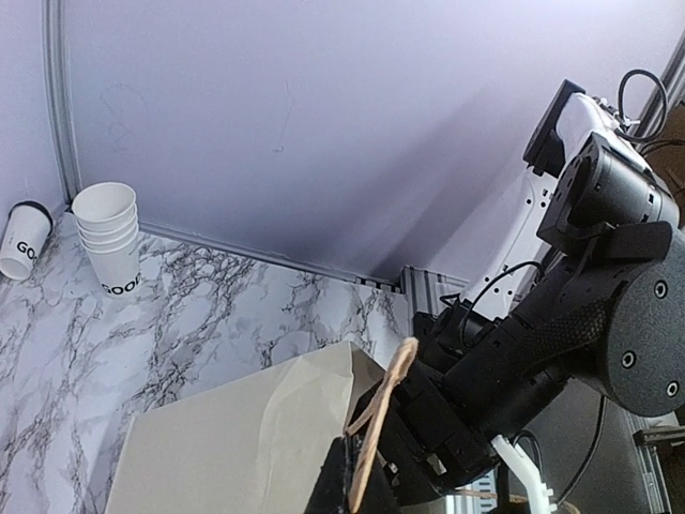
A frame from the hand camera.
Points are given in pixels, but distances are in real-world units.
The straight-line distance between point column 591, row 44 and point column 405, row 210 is 17.0 inches.
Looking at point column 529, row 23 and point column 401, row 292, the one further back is point column 401, row 292.
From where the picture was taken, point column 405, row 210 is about 24.6 inches away.
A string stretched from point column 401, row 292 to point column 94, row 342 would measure 20.7 inches.
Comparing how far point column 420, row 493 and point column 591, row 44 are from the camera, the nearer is point column 420, row 493.
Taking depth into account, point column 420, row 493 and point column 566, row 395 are 22.7 inches apart.
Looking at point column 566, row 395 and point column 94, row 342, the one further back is point column 566, row 395.
